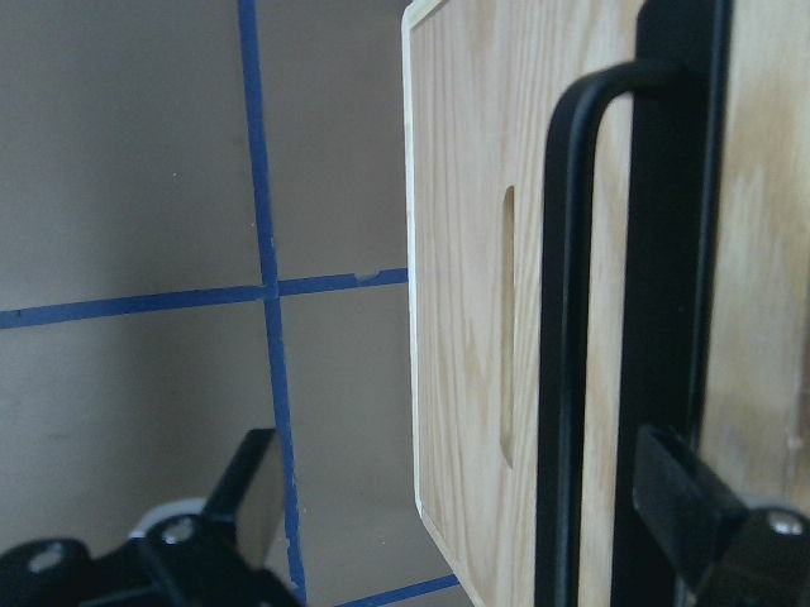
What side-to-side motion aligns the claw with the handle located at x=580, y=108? That's 26 mm to the right.
